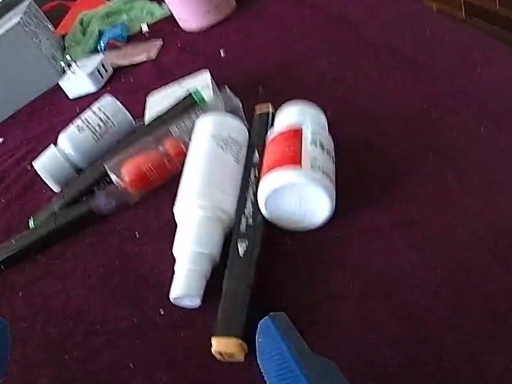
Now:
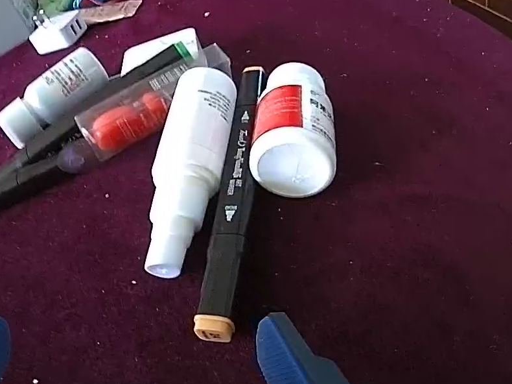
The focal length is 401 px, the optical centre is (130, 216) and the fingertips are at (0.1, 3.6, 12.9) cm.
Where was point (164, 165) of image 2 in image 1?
[183, 206]
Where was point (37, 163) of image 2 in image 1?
[73, 207]
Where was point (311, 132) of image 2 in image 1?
[310, 172]
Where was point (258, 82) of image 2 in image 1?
[267, 122]
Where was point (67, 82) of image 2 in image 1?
[97, 129]
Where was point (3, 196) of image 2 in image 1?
[44, 237]
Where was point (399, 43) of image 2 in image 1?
[398, 71]
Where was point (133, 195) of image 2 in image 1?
[159, 233]
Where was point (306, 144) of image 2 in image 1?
[307, 183]
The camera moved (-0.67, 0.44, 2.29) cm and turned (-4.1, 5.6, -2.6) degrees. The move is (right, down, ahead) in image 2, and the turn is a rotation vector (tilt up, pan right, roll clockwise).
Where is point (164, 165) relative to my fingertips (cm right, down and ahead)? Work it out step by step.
In image 1: (183, 206)
Lens distortion: small
Without the rotation = (183, 206) rotated by (4.1, -5.6, 2.6) degrees = (145, 179)
Parallax in x = 145 − 164 = -19 px
Pixels from centre = 145 − 130 = 15 px
Depth = (focal length × move right − pixels from centre × move ahead) ÷ parallax = (401 × (-0.67) − 15 × 2.29) ÷ (-19) = (-268.67 − 34.35) ÷ (-19) = -303.02 ÷ (-19) = 15.9 cm
Right of the camera = (x − centre x) × depth ÷ focal length = (164 − 130) × 15.9 ÷ 401 = 1.3 cm
Down from the camera = (y − centre y) × depth ÷ focal length = (165 − 216) × 15.9 ÷ 401 = -2.0 cm
From the fingertips = (right, down, depth) − fingertips = (1.3, -2.0, 15.9) − (0.1, 3.6, 12.9) = (1.2, -5.6, 3.0) cm
Between the fingers? no
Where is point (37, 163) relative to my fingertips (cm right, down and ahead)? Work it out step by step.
In image 1: (73, 207)
Lens distortion: too large to triangulate
Depth by eye ≈ 22.2 cm
Right of the camera = (x − centre x) × depth ÷ focal length = (37 − 130) × 22.2 ÷ 401 = -5.1 cm
Down from the camera = (y − centre y) × depth ÷ focal length = (163 − 216) × 22.2 ÷ 401 = -2.9 cm
From the fingertips = (right, down, depth) − fingertips = (-5.1, -2.9, 22.2) − (0.1, 3.6, 12.9) = (-5.2, -6.5, 9.3) cm
Between the fingers? no
